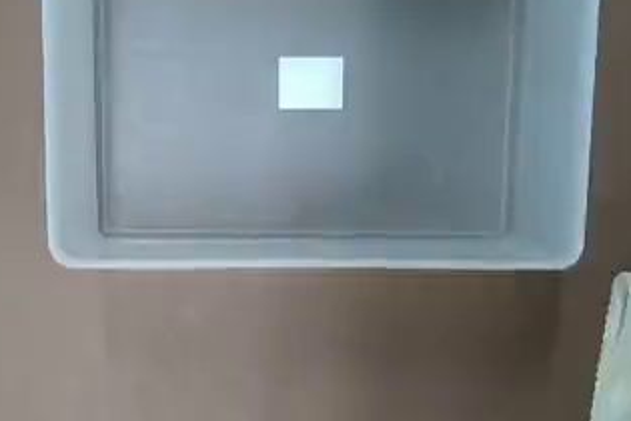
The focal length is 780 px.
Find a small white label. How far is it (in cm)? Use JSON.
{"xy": [311, 83], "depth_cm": 55.5}
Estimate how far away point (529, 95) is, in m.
0.539
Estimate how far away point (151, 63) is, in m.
0.554
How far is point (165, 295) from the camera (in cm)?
57.5
